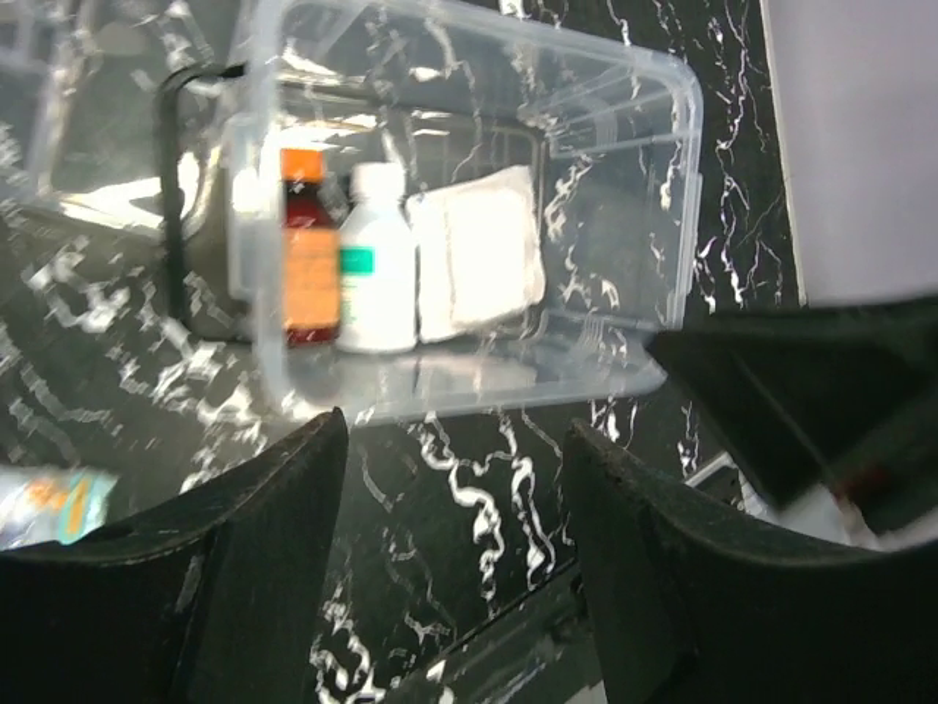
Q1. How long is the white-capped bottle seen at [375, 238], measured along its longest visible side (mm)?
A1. 100 mm

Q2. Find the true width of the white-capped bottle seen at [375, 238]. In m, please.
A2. 0.040 m

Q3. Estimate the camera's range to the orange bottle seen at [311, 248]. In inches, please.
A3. 11.2 in

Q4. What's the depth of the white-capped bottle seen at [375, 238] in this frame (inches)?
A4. 11.9 in

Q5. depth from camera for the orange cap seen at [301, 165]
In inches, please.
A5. 11.2 in

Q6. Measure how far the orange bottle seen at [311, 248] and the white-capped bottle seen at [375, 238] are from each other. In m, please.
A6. 0.035 m

